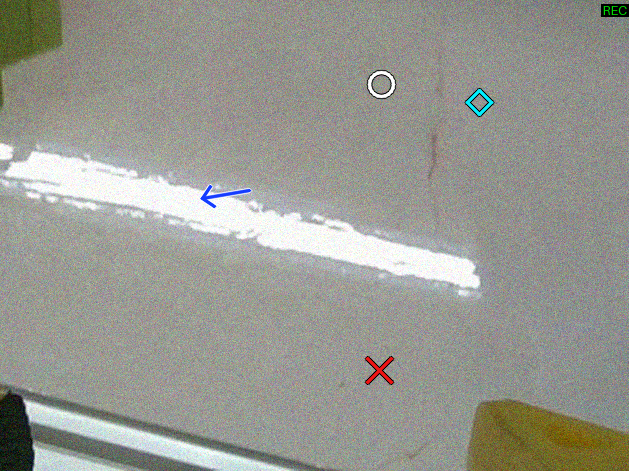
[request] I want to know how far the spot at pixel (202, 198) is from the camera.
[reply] around 21.9 cm
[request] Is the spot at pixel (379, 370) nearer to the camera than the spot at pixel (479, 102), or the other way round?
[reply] the spot at pixel (479, 102)
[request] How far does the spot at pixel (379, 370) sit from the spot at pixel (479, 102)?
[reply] around 9.2 cm
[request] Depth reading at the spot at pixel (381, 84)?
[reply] around 20.4 cm
